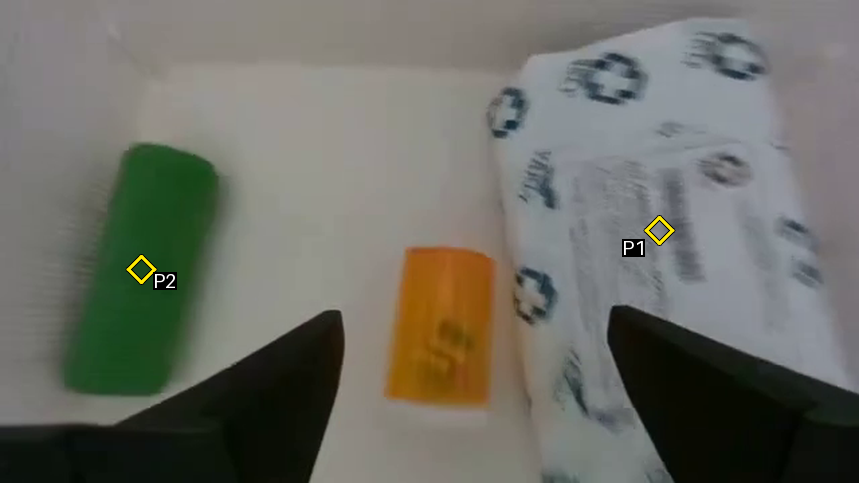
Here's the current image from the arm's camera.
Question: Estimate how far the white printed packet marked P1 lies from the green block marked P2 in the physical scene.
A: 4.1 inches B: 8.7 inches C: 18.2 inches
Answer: B: 8.7 inches

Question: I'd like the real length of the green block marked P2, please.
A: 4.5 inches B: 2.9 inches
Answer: A: 4.5 inches

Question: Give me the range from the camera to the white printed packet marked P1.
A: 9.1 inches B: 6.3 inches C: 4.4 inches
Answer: B: 6.3 inches

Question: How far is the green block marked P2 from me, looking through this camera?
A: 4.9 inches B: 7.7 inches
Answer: B: 7.7 inches

